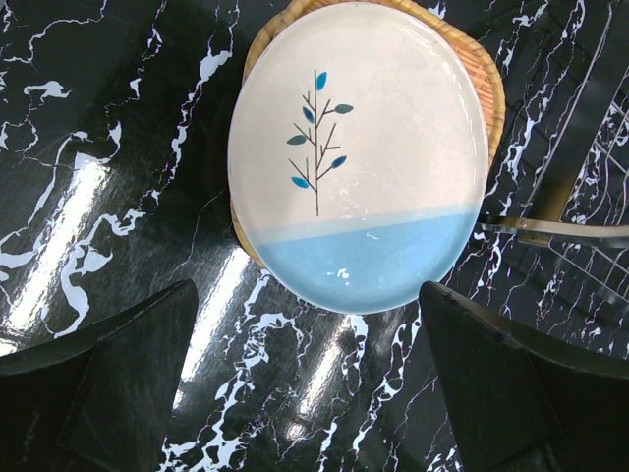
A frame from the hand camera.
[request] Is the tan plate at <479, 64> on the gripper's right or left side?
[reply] right
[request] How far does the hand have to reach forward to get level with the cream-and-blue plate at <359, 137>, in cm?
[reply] Roughly 13.7 centimetres.
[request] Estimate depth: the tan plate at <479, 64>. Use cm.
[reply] I'd estimate 29.6 centimetres.
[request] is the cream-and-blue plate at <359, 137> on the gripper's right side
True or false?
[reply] True
